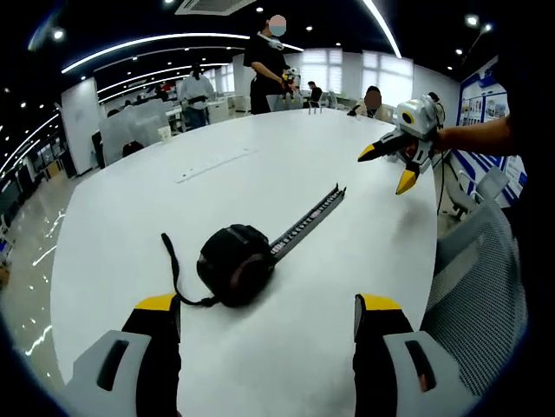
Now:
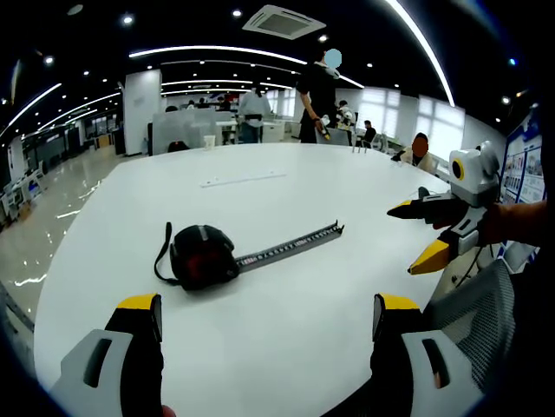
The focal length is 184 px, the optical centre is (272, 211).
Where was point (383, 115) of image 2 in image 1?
[327, 73]
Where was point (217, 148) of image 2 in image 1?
[174, 138]
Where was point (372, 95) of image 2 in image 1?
[313, 57]
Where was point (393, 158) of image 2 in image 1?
[349, 113]
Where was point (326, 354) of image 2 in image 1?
hidden
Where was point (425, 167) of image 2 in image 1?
[381, 117]
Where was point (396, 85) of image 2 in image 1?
[338, 44]
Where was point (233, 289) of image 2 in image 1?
[275, 283]
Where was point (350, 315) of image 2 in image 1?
[386, 268]
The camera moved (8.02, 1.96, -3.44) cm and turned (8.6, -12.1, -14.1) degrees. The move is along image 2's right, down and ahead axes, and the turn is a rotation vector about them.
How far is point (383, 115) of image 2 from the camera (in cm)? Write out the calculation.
In image 1: (327, 73)
Lens distortion: too large to triangulate
Estimated depth ~ 445.4 cm
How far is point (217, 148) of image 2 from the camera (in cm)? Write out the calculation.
In image 1: (174, 138)
Lens distortion: too large to triangulate
Estimated depth ~ 105.8 cm
